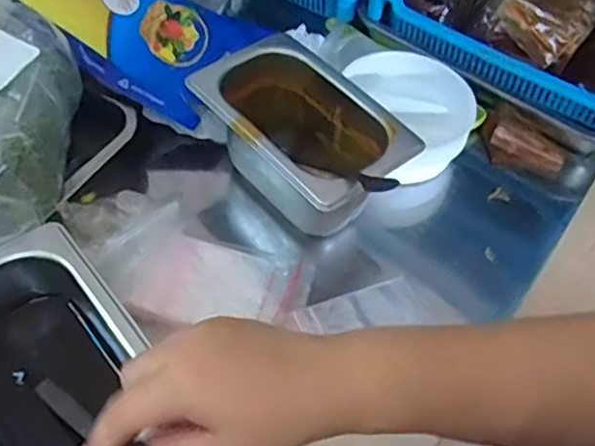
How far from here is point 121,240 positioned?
49.3cm

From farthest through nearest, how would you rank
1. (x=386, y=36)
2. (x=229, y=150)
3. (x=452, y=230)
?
(x=452, y=230) → (x=386, y=36) → (x=229, y=150)

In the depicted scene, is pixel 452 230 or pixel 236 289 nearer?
pixel 236 289

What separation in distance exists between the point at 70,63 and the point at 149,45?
0.281 ft

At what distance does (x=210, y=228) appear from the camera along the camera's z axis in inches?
27.19

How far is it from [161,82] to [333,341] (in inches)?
14.16

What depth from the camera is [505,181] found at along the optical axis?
2.277 feet

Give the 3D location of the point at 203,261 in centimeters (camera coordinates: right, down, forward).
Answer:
(-7.7, 3.1, 53.6)

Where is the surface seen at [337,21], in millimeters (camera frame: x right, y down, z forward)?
(45, -228, 735)

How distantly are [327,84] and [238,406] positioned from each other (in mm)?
326

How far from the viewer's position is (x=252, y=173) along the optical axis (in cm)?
58.1

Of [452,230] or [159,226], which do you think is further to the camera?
[452,230]

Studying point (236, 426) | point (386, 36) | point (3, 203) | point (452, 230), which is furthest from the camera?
point (452, 230)

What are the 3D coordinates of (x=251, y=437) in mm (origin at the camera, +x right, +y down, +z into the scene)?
(-21, 100, 304)

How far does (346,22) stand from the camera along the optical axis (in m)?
0.723

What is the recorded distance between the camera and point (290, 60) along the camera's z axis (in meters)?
0.561

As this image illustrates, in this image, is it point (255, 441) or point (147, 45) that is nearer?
point (255, 441)

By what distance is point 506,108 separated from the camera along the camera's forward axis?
645mm

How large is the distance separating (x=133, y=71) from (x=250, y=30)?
123 millimetres

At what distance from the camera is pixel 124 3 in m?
0.587

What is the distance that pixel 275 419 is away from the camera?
30.8 cm

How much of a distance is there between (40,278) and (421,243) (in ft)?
1.844

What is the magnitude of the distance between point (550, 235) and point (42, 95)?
1.810ft
